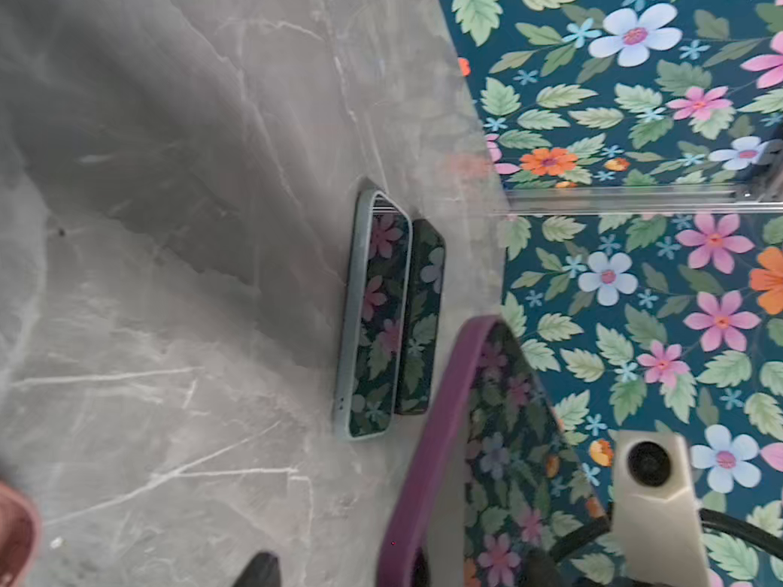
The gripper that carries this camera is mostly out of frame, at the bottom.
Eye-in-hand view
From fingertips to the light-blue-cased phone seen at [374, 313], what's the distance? Around 0.235 meters, I'd say.
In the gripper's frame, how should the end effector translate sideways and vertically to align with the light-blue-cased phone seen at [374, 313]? Move the gripper 0.015 meters to the left and 0.070 meters down.
